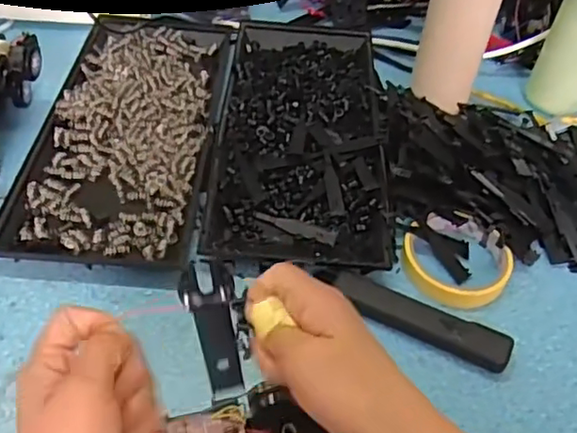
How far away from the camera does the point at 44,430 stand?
0.832 ft

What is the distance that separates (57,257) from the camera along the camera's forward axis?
1.547 ft

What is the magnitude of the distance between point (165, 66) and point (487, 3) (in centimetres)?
32.9

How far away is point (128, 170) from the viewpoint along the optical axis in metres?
0.540

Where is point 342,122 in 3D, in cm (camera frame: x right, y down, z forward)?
(5.3, -9.3, 59.5)

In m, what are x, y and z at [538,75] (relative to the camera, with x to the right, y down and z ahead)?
(0.271, -0.153, 0.650)

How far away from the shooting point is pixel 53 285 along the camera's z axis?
18.23 inches

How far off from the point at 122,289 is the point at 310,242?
0.155m

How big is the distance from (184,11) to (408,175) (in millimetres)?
362

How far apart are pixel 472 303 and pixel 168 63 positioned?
0.401 meters

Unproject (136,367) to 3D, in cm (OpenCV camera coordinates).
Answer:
(-7.7, 7.6, 30.3)

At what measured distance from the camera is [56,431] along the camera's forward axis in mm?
251

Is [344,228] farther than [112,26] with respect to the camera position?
No

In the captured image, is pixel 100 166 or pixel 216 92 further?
pixel 216 92

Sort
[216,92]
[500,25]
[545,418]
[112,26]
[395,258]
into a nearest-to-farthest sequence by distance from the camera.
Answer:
[545,418] < [395,258] < [216,92] < [112,26] < [500,25]

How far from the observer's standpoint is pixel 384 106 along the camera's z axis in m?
0.616

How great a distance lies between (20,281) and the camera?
18.22 inches

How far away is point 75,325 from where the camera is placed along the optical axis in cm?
30.5

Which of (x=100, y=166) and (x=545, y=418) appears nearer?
(x=545, y=418)

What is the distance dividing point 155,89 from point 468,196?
1.058ft

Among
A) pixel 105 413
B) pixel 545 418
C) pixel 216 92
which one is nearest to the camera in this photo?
pixel 105 413

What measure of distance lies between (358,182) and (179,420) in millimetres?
274

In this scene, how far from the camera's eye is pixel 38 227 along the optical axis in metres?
0.488
